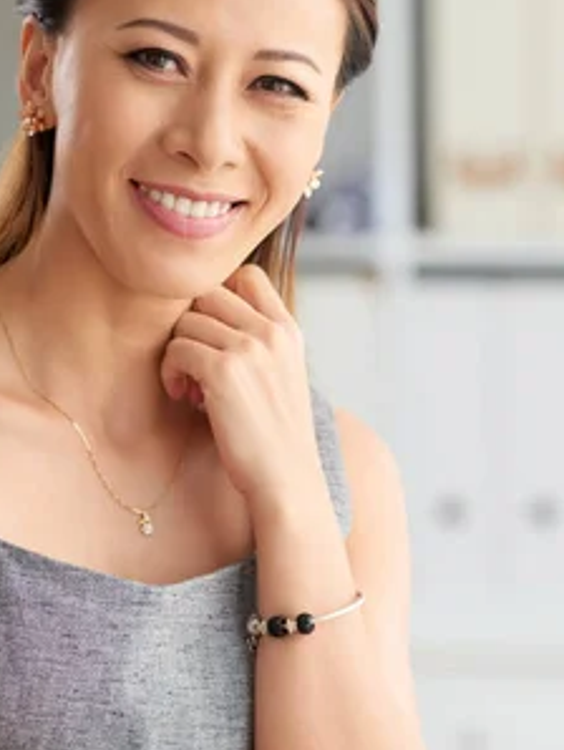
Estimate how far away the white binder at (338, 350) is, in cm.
549.8
